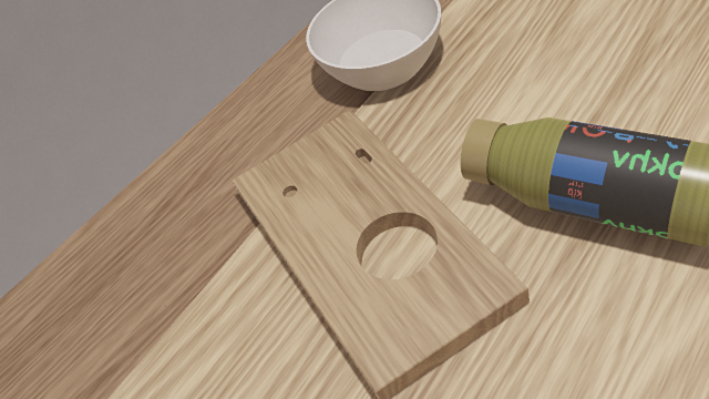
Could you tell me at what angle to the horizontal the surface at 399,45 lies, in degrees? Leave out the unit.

0

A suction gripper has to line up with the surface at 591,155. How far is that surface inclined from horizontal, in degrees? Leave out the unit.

21

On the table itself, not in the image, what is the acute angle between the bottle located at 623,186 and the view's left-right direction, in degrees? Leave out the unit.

28

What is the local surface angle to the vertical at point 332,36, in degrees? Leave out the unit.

28

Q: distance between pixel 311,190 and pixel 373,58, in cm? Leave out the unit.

11

